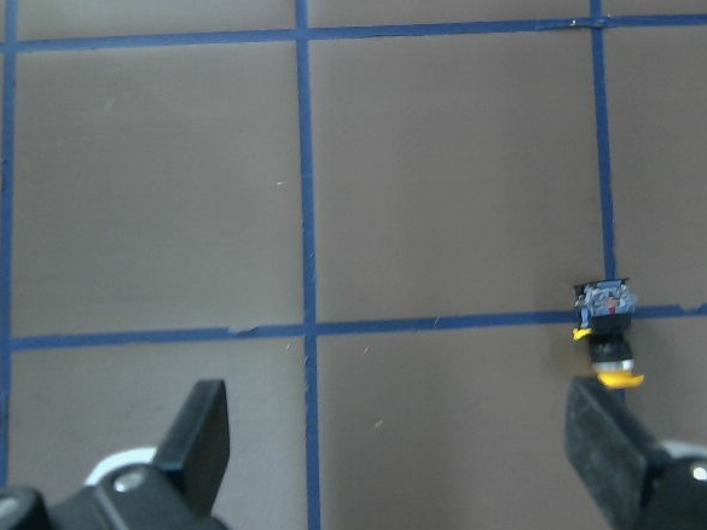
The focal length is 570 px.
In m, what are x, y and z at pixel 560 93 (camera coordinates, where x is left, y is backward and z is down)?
(-0.167, -0.453, -0.139)

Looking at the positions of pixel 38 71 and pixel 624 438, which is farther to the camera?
pixel 38 71

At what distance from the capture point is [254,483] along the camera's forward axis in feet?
1.43

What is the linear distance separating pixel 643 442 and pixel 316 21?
1.391 ft

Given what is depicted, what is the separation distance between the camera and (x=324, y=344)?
441 millimetres

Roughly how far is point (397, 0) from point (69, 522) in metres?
0.45

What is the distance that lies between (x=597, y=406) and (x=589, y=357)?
1.126 feet

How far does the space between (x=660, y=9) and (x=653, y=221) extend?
176 mm

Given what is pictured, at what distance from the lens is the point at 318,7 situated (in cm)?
45.6

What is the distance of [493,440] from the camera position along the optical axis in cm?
43.8

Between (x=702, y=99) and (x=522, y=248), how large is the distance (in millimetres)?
192

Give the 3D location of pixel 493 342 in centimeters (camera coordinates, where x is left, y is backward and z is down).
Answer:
(-10.9, -44.2, 6.0)

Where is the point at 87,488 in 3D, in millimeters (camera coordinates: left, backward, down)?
(47, -100, 39)

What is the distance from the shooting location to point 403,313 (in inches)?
17.44

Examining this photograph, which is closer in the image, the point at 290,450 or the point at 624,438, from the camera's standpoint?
the point at 624,438

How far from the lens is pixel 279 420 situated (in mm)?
437

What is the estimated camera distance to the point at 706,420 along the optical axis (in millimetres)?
440

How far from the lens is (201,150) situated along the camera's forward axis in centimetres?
44.9

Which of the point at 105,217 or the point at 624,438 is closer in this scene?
the point at 624,438

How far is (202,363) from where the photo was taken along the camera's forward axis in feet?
1.44

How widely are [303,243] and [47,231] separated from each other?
0.20 metres
